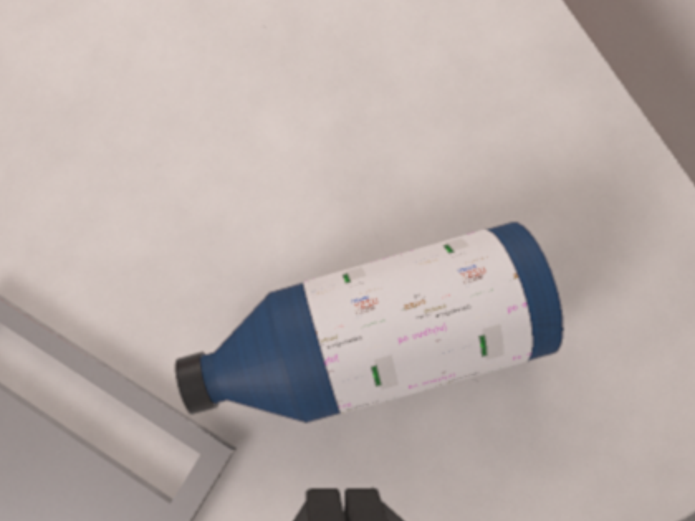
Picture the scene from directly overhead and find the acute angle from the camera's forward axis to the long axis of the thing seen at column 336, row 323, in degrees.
74 deg

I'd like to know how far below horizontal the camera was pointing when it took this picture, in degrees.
78 deg

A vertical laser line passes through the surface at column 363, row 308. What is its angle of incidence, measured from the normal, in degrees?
16 deg

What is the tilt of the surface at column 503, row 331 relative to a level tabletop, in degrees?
32 deg

